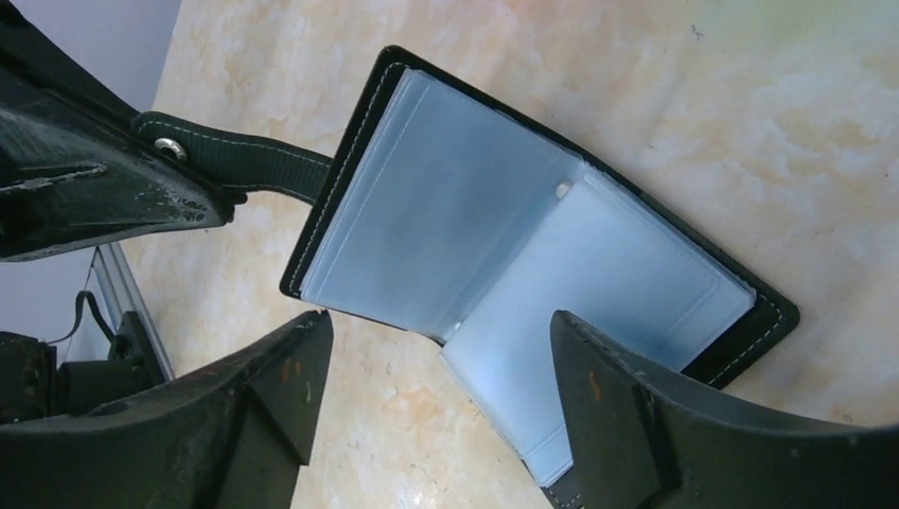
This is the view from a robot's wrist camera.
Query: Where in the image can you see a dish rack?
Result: not in frame
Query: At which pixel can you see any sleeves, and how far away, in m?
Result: column 498, row 239, 0.167 m
